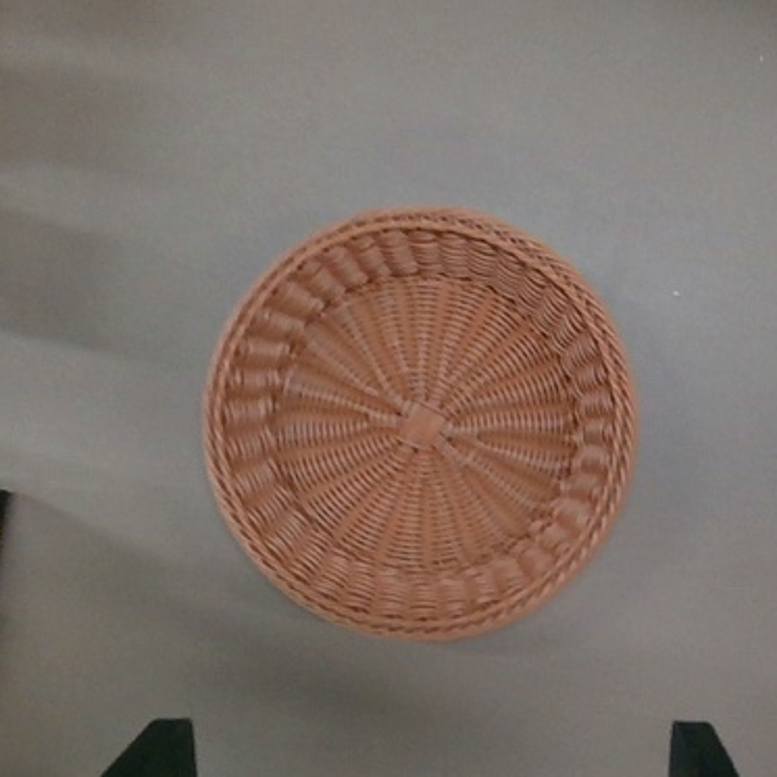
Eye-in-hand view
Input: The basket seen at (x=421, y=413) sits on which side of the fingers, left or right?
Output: left
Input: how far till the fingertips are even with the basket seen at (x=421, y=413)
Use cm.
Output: 43.4 cm
